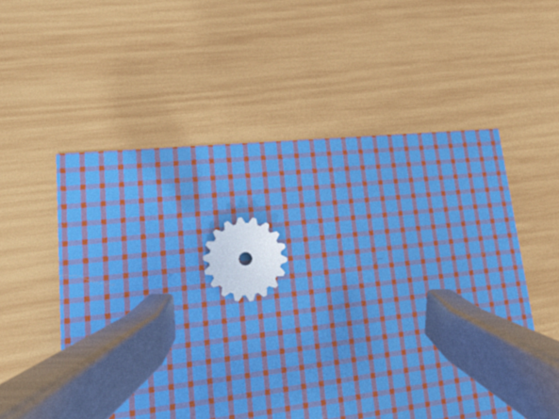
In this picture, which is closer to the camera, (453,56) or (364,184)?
(364,184)

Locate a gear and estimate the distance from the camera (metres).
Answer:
[238,273], 0.180 metres

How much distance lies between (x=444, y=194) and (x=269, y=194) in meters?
0.105

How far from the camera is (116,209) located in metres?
0.190

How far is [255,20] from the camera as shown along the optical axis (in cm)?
21.6

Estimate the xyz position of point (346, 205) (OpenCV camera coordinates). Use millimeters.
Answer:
(38, -2, 206)

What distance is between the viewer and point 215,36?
21.1cm

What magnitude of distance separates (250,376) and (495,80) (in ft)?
0.770

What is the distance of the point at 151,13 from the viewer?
0.682 ft

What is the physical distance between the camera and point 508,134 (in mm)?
229

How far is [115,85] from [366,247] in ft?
0.550

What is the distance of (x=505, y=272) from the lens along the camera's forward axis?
21.4 centimetres

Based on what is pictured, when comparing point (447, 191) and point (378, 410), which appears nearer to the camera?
point (378, 410)

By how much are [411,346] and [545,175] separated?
0.140 metres

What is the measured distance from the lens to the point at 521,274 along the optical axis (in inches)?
8.47

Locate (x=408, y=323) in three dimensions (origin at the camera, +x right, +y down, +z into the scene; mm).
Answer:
(72, 64, 202)

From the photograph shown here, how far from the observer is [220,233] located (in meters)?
0.181

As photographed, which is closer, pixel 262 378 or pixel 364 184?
pixel 262 378
